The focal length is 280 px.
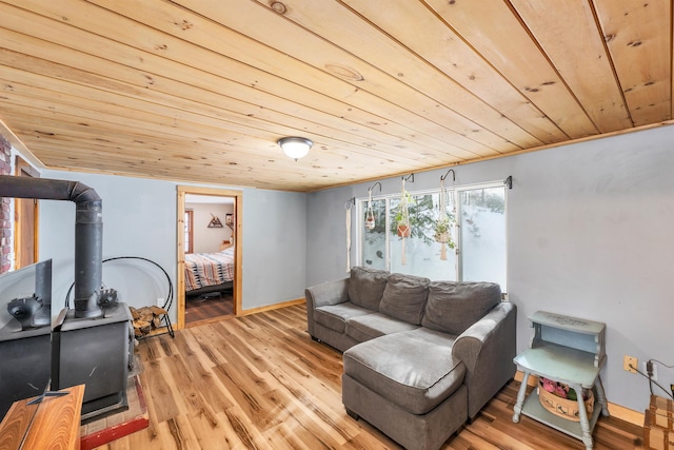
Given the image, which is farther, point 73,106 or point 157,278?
point 157,278

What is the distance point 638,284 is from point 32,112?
13.8ft

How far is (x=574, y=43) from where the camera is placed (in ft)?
3.63

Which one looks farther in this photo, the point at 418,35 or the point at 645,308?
the point at 645,308

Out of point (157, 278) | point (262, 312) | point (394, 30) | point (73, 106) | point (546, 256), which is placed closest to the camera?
point (394, 30)

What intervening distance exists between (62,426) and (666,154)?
394cm

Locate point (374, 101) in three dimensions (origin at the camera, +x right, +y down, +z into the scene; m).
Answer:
(0.21, -0.70, 1.60)

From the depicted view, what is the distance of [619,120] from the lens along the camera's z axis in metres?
1.93

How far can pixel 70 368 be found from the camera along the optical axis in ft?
6.71

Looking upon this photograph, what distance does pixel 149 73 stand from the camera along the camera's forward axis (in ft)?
4.25

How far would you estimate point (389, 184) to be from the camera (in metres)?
4.05

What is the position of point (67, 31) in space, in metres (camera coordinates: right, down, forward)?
(-0.95, -0.68, 0.99)

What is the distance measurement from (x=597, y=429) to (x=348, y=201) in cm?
363

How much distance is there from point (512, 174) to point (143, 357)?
14.4 ft

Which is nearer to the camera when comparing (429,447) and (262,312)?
(429,447)

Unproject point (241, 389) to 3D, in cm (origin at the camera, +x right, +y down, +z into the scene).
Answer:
(-87, 150, 258)

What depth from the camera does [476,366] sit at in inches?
81.0

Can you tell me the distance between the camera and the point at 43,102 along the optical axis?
5.08 ft

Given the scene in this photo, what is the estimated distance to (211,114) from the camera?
1757 mm

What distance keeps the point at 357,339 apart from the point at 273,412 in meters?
1.07

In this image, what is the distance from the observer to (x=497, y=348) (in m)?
2.34

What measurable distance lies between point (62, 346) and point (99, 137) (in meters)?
1.55

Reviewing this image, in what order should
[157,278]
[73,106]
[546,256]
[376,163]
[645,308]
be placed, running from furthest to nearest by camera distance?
1. [157,278]
2. [376,163]
3. [546,256]
4. [645,308]
5. [73,106]
